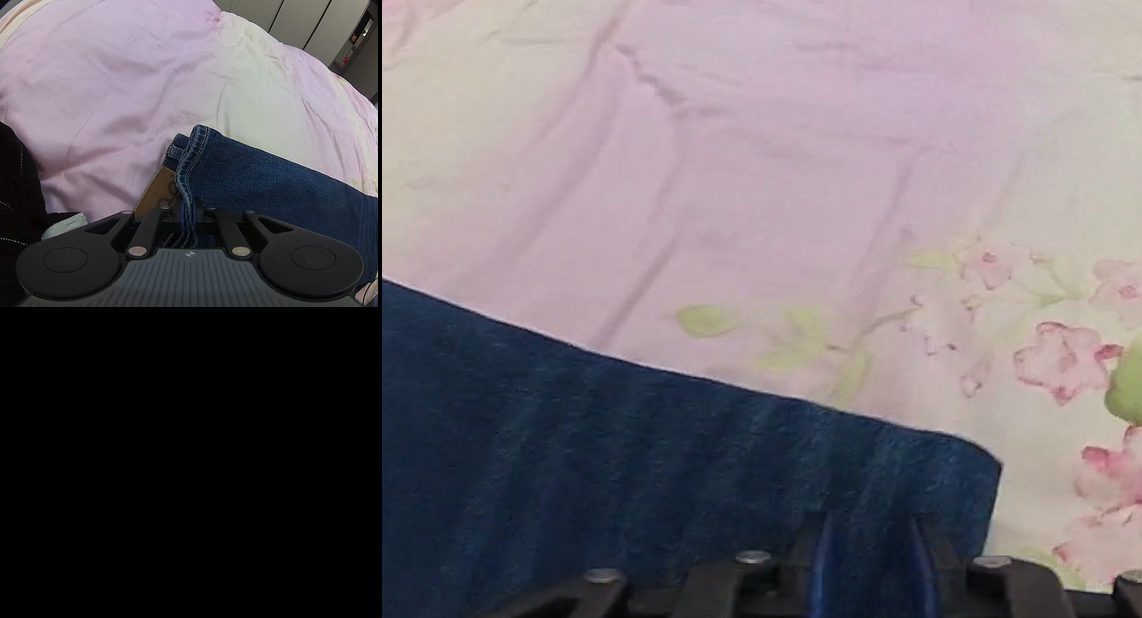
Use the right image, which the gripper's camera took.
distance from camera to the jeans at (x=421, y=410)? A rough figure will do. 20 cm
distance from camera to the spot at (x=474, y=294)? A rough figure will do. 28 cm
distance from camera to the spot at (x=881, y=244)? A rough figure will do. 27 cm
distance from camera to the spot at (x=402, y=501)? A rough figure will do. 19 cm
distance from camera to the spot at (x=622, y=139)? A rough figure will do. 34 cm
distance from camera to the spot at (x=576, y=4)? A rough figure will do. 45 cm
